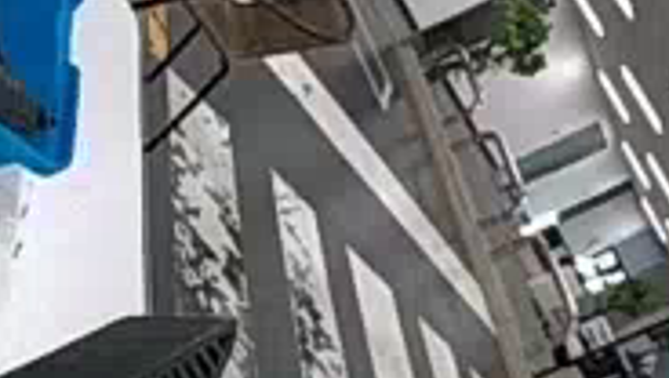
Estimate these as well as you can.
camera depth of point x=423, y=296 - 5.18 metres.
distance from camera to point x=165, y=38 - 3.24 metres.
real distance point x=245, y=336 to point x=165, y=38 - 1.24 metres.
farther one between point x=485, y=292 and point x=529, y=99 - Point x=529, y=99.
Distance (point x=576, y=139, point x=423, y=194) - 3.44 metres.
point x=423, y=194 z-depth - 6.84 metres.
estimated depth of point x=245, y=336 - 2.72 metres.
